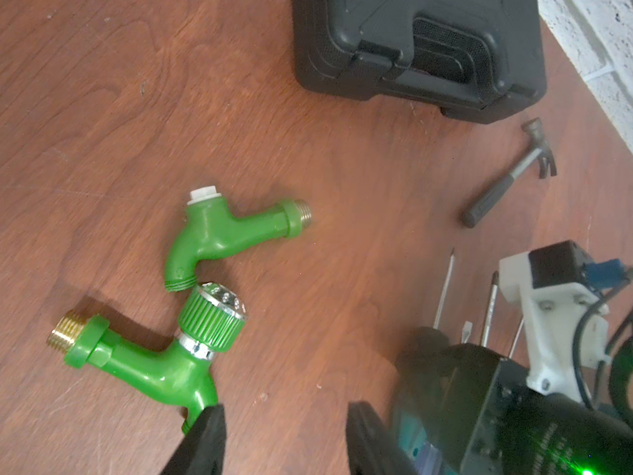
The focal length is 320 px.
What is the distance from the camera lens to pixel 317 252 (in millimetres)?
258

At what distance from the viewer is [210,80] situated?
225mm

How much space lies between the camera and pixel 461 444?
20.1cm

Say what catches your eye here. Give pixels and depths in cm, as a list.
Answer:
- green tap (161, 363): 18.0 cm

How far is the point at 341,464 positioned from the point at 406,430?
65 millimetres

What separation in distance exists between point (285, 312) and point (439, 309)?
15.9 centimetres

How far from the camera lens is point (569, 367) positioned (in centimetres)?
21.0

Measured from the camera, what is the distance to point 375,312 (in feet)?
0.923

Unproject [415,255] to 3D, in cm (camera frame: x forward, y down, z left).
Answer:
(30.7, 1.5, -9.0)

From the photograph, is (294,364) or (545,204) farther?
(545,204)

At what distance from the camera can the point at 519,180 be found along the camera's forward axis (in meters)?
0.391

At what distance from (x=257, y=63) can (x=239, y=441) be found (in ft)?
0.854

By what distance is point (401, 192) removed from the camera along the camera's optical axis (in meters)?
0.303

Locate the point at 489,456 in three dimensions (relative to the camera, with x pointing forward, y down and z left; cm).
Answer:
(20.2, 12.1, -10.2)

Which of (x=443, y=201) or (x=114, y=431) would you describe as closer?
(x=114, y=431)

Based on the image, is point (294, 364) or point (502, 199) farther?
point (502, 199)

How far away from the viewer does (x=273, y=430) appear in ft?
0.764

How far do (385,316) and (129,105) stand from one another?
9.81 inches
